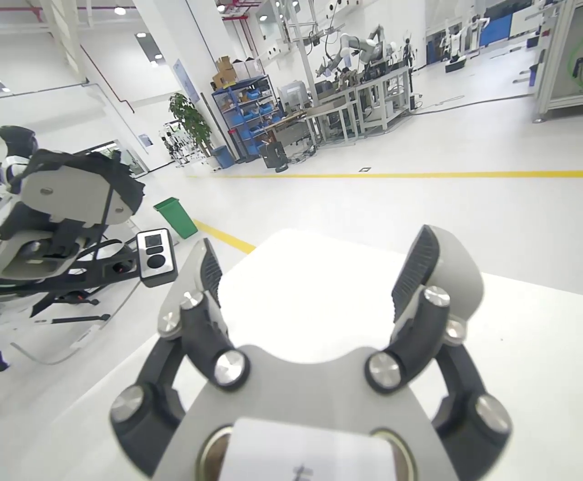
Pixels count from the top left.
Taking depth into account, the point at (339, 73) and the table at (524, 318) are 15.5 feet apart.
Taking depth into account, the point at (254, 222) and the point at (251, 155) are 10.7 feet apart.
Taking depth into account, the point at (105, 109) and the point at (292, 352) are 24.4 feet apart.
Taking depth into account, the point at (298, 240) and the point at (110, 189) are 1.4 feet apart.
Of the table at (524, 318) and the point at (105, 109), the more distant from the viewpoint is the point at (105, 109).
